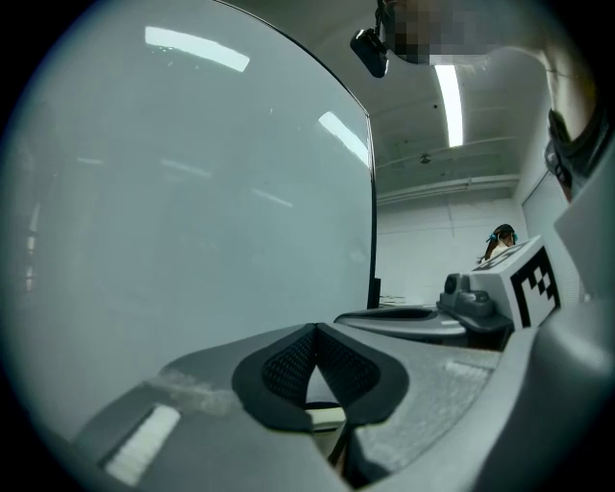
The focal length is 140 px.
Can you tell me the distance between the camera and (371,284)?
282 mm

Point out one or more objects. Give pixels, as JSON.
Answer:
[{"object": "pale strip", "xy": [323, 415]}]

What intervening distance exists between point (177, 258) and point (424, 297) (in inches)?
105.57

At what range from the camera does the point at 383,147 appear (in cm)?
198.4

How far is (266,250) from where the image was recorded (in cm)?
14.7

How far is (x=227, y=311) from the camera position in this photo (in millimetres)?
118

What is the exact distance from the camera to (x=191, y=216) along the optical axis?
0.102 m

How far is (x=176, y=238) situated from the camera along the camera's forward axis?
0.093 meters

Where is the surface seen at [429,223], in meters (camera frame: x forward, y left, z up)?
(1.952, -1.950, 0.382)

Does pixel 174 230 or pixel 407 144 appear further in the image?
pixel 407 144

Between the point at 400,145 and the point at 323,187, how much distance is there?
2721mm

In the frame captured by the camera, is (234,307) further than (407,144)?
No

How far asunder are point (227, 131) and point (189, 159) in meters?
0.052

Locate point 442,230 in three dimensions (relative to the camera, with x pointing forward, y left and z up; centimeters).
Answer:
(183.0, -213.0, 26.7)

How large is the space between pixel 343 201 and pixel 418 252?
7.917 feet

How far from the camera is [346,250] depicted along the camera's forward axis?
0.770 ft

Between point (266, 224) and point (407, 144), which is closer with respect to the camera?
point (266, 224)

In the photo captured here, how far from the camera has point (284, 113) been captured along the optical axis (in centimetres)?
16.3
